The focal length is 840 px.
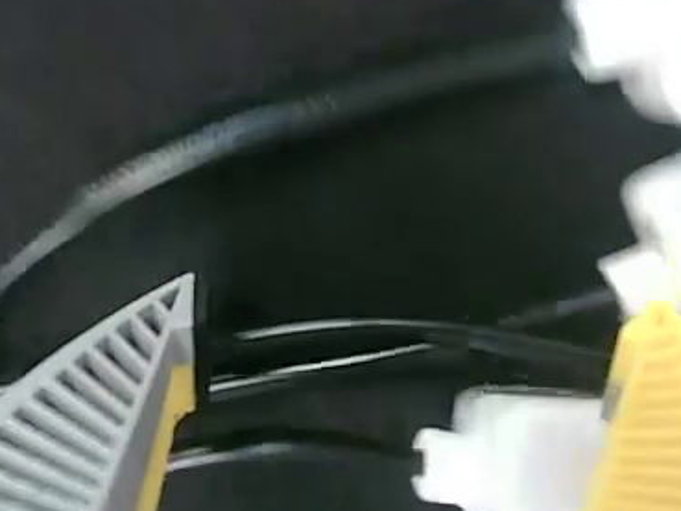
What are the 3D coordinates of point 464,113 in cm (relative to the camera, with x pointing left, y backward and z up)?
(-1.8, -12.6, 2.1)

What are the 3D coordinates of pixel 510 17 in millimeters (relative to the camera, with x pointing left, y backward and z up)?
(-24, -122, 34)

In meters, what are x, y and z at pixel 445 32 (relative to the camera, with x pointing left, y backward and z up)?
(-0.015, -0.122, 0.032)

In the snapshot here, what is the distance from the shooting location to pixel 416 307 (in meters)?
0.135

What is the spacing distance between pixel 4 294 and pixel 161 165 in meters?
0.033

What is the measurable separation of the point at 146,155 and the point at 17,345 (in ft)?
0.122

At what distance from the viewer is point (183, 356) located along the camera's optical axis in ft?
0.376

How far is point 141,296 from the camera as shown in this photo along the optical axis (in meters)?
0.127

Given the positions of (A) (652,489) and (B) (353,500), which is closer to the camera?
(A) (652,489)

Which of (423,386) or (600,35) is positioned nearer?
(600,35)

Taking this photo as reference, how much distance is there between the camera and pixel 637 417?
0.104 meters

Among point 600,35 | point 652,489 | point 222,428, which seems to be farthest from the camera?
point 222,428

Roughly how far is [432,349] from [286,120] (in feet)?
0.142

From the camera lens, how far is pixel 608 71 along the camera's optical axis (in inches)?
4.66

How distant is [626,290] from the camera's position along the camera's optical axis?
130 mm

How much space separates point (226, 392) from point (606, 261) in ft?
0.202

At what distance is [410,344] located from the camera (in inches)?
5.32

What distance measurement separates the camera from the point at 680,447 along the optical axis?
100mm

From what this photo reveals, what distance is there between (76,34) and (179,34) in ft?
0.049

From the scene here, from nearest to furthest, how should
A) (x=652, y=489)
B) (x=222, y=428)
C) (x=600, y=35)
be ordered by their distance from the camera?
(x=652, y=489) < (x=600, y=35) < (x=222, y=428)

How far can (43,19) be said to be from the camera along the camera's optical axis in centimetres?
11.5

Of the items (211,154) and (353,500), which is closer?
(211,154)

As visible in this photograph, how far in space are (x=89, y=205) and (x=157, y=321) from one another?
0.065 feet
